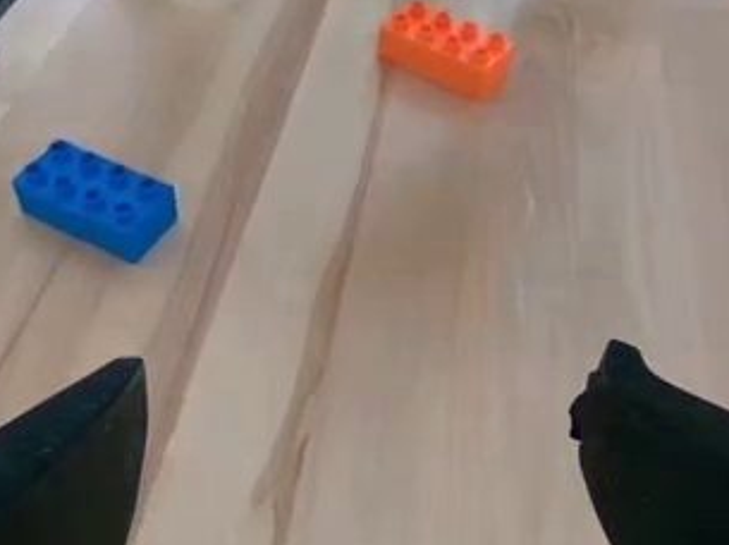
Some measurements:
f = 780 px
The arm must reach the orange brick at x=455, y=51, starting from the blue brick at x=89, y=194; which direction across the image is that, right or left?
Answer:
Right.
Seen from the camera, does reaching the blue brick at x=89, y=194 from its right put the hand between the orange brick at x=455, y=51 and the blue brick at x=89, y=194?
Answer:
Yes.
